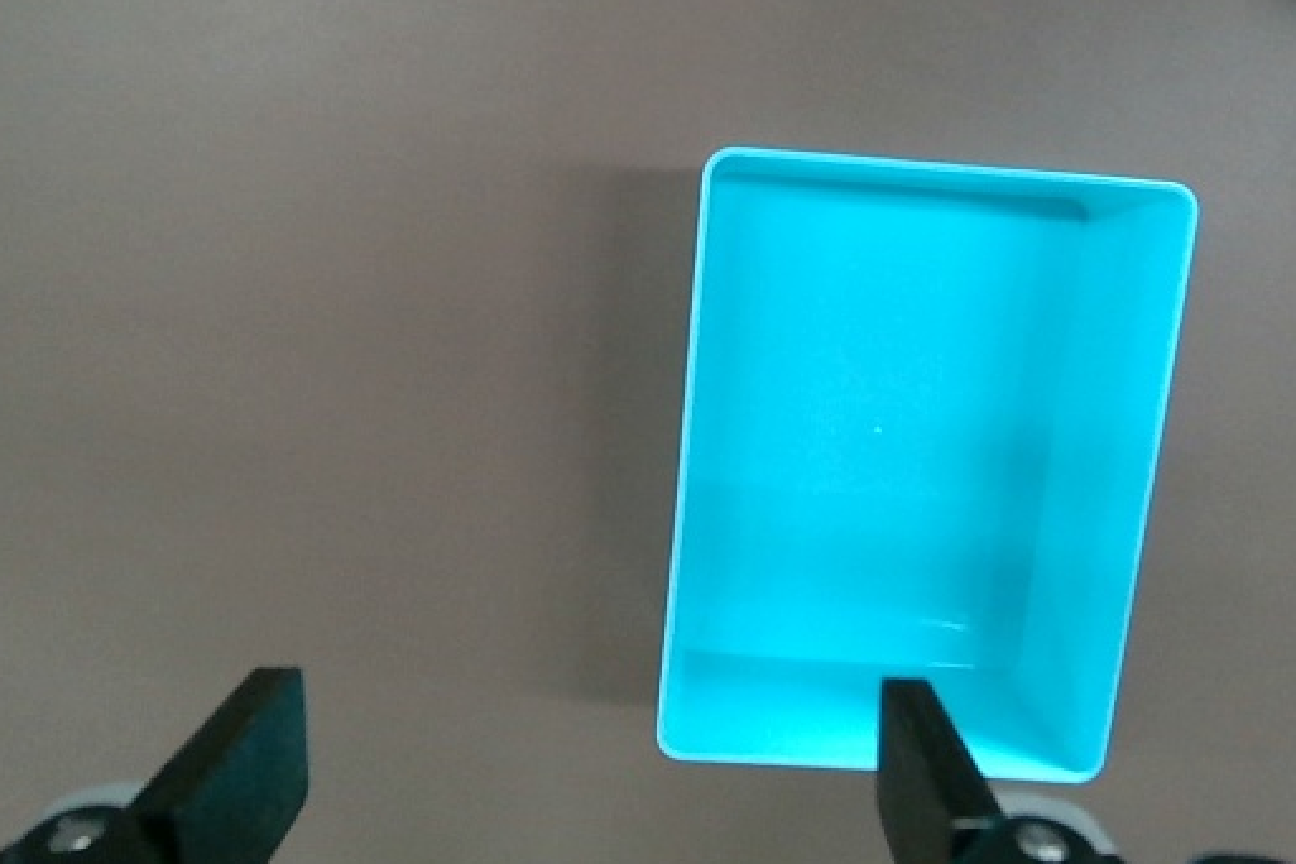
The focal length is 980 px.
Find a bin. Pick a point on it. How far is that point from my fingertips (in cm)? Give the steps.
Where the fingertips would meet: at (600, 693), depth ~ 16.4 cm
Bin: at (923, 463), depth ~ 59.6 cm
Forward = object depth - fingertip depth = 59.6 - 16.4 = 43.2 cm
Right of the fingertips ~ 16.8 cm
Down from the fingertips ~ 1.7 cm
Total distance = sqrt(forward**2 + right**2 + down**2) = sqrt(43.2**2 + 16.8**2 + 1.7**2) = 46.4 cm
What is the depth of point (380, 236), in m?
0.57
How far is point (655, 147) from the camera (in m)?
0.56
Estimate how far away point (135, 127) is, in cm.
55.6
